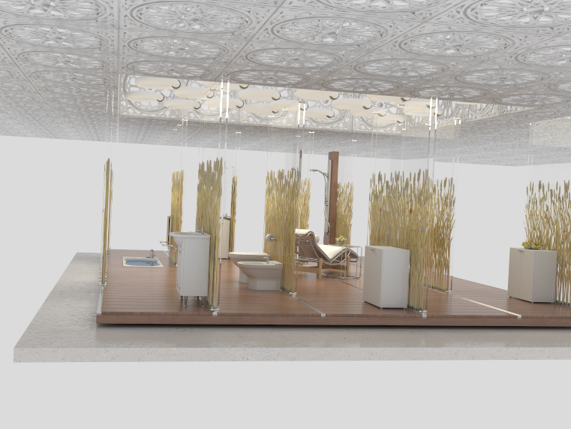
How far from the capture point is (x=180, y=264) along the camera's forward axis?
774 cm

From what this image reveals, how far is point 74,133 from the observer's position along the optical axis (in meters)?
17.6

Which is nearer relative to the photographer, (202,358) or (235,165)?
(202,358)

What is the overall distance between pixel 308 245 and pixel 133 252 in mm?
4715

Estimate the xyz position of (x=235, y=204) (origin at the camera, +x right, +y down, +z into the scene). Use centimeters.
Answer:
(-101, -20, 1356)

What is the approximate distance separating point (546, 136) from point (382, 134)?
8.22 feet

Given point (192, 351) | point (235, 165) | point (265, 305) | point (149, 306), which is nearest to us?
point (192, 351)

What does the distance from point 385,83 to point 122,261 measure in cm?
631

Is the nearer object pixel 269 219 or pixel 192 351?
pixel 192 351

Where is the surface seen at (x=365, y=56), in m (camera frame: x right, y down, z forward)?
(0.82, -1.63, 6.92)

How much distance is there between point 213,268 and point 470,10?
12.3 ft

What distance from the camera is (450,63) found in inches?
280

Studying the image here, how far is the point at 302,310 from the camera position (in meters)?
7.77

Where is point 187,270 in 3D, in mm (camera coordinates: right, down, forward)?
(-1129, 638, 7597)

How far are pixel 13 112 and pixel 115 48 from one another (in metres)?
7.28

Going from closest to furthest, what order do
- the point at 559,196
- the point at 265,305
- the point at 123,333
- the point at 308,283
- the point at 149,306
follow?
the point at 123,333
the point at 149,306
the point at 265,305
the point at 559,196
the point at 308,283

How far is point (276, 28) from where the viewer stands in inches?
233

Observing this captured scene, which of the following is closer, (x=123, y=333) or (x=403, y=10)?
(x=403, y=10)

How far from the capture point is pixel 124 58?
24.5 ft

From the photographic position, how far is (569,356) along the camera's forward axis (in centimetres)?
732

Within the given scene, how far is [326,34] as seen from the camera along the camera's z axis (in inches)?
239

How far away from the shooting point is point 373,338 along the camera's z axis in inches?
284

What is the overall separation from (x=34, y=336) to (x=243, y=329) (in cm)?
219
